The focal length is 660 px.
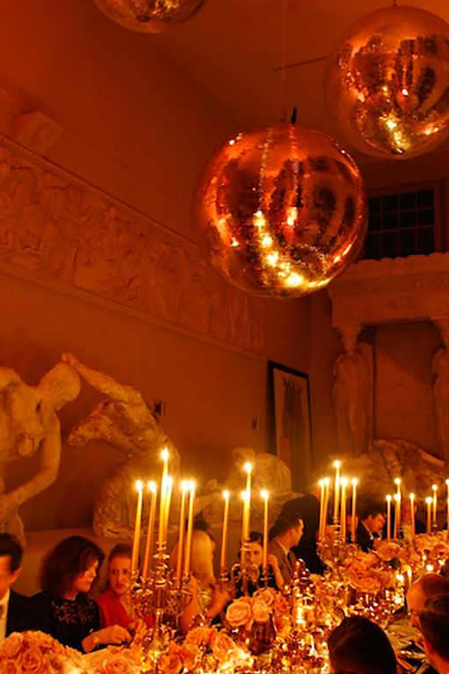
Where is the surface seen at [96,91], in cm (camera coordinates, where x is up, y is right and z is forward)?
(262, -136, 700)

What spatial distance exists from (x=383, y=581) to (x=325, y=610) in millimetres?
521

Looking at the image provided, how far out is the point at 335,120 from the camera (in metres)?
3.11

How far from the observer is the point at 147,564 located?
2.46 metres

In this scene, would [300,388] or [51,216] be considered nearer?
[51,216]

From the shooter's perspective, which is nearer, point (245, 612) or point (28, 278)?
point (245, 612)

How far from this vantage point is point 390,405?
1132 cm

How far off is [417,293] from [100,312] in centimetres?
588

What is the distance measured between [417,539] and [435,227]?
7.33m

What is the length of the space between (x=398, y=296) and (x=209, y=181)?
8.87 m

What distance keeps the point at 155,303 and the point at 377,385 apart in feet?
17.4

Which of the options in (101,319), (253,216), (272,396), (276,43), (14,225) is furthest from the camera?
(272,396)

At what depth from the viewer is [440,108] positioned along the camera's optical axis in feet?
9.35

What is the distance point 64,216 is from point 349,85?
4043 millimetres

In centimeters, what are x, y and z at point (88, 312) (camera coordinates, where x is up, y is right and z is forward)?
(25, -136, 674)

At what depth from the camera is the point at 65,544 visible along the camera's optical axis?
3.71m

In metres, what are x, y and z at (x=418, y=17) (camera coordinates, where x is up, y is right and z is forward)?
(1.42, 0.86, 2.82)

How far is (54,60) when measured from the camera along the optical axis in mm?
6449

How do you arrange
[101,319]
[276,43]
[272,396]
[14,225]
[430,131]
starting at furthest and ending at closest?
[272,396]
[276,43]
[101,319]
[14,225]
[430,131]

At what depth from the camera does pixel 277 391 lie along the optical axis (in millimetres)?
10354

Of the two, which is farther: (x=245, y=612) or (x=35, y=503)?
(x=35, y=503)

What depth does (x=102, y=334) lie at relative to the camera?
6.91 meters

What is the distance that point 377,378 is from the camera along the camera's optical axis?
11.5 metres
